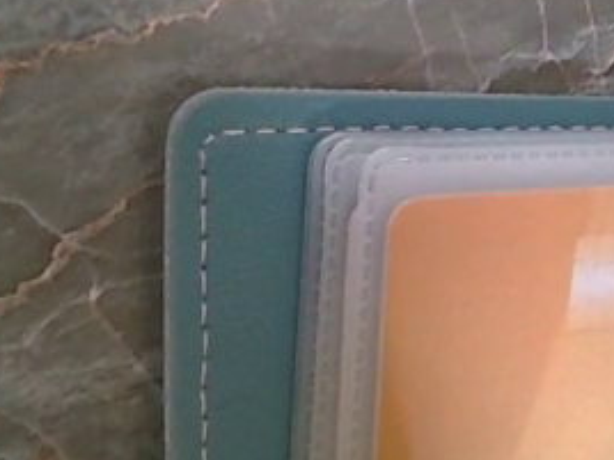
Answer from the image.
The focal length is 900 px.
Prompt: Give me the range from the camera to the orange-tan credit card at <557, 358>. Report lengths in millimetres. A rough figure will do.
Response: 95 mm

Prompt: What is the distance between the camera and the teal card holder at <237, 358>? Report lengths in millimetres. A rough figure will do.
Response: 91 mm

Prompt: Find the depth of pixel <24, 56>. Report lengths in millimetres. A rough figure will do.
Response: 80 mm

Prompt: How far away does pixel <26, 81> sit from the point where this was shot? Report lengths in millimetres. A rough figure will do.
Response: 80 mm

